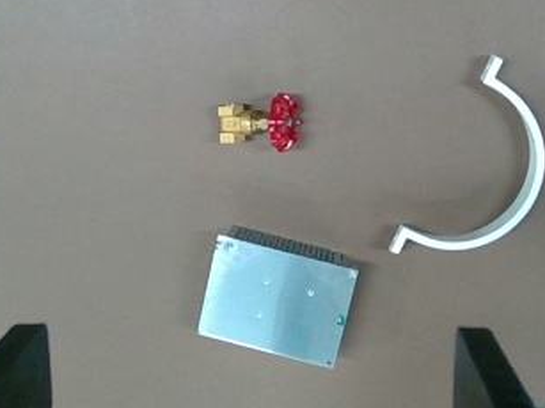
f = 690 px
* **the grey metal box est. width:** 0.128 m
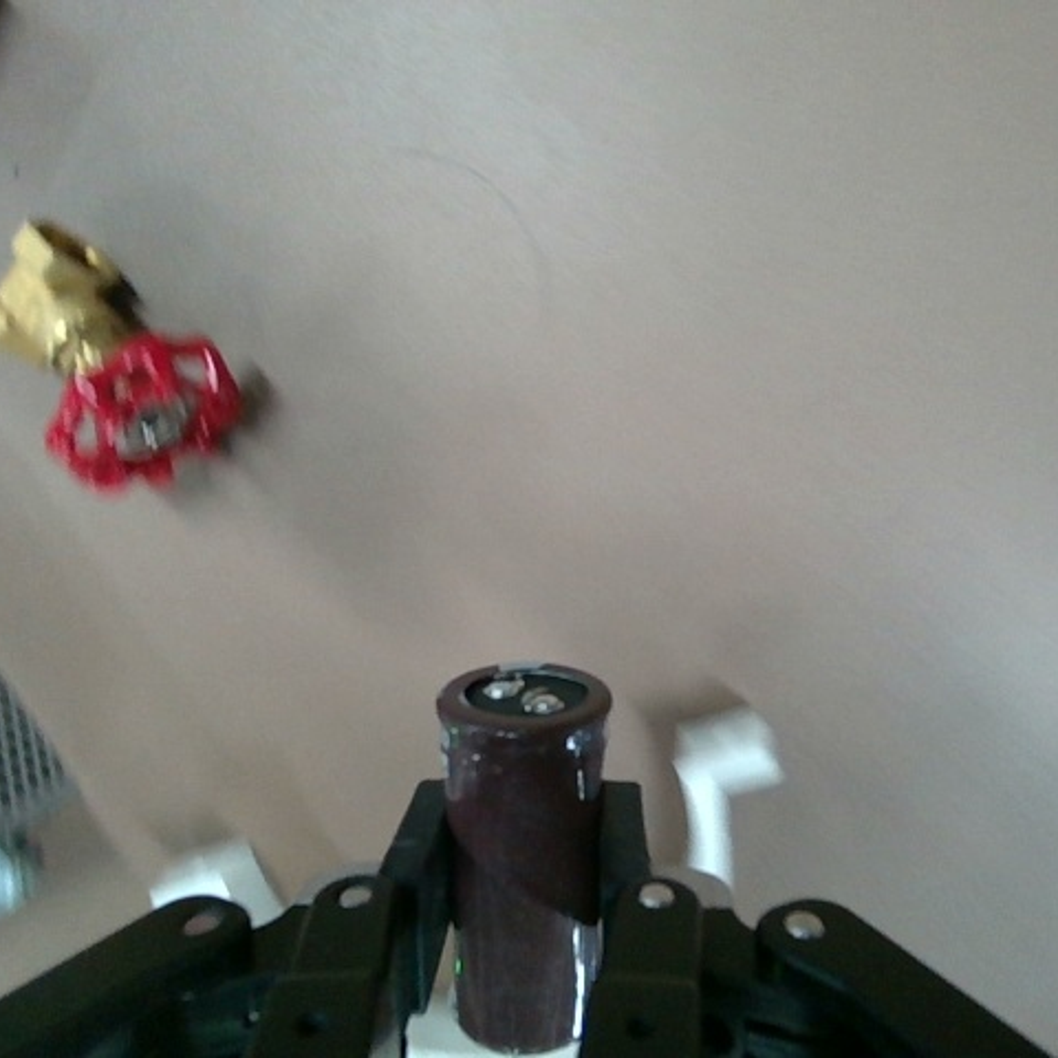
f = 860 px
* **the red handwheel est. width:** 0.048 m
